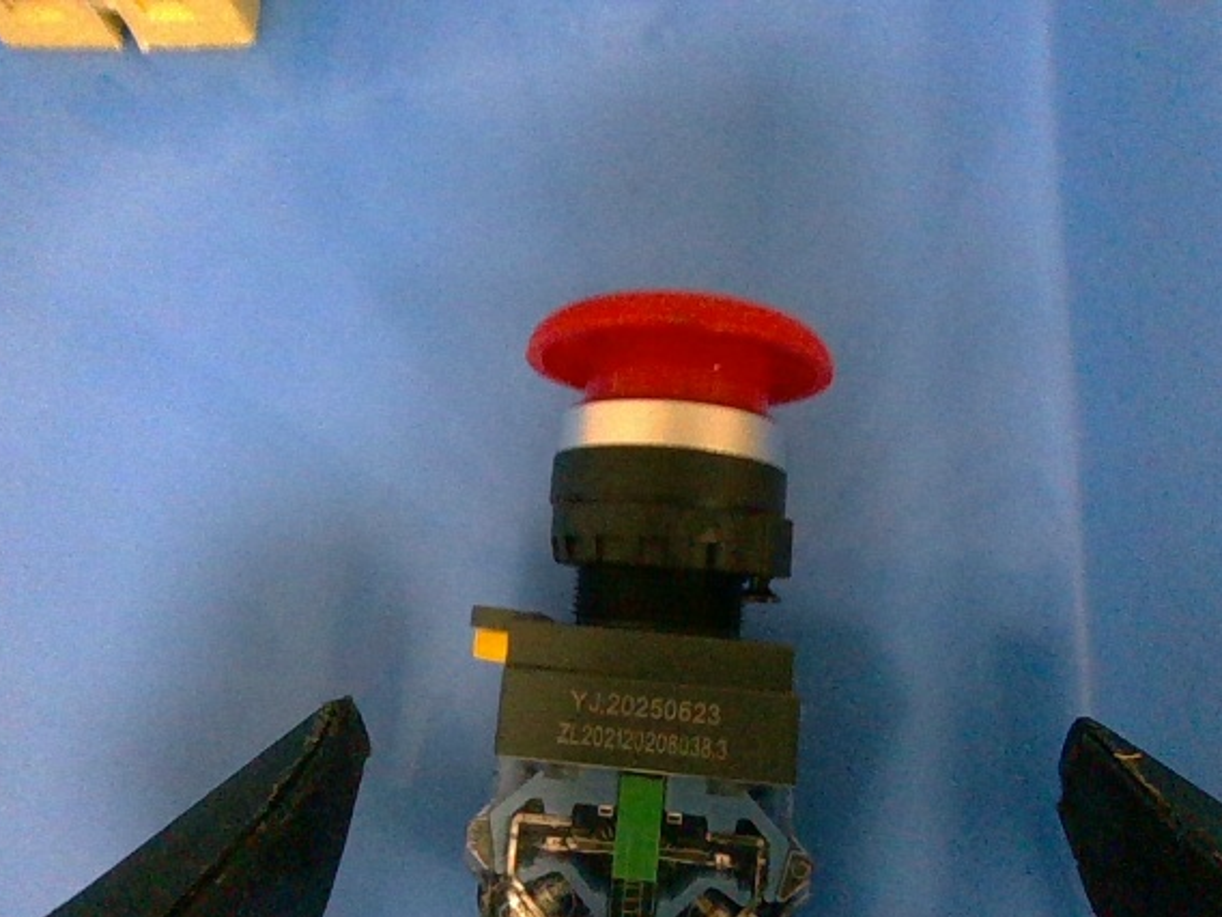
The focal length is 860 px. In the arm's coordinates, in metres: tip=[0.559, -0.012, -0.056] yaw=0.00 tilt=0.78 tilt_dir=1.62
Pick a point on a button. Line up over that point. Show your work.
Button: at (646, 649)
Spot straight below the gripper: (694, 709)
Offset right in the image ≈ -0.006 m
Offset up in the image ≈ 0.006 m
Image right, in the arm's axes = (cos(yaw), sin(yaw)) = (cos(0.00), sin(0.00)) = (1.000, 0.000)
Image up, in the arm's axes = (-sin(yaw), cos(yaw)) = (0.000, 1.000)
Move = offset right × image right + offset up × image up = -0.006 × (1.000, 0.000) + 0.006 × (0.000, 1.000) = (-0.006, 0.006) m
Goal = tip + move = (0.559, -0.012) + (-0.006, 0.006) = (0.553, -0.006) m
Distance to move = √((-0.006)² + 0.006²) = 0.008 m
Lined up before moving (within 0.02 m)? 0.008 < 0.02, so yes
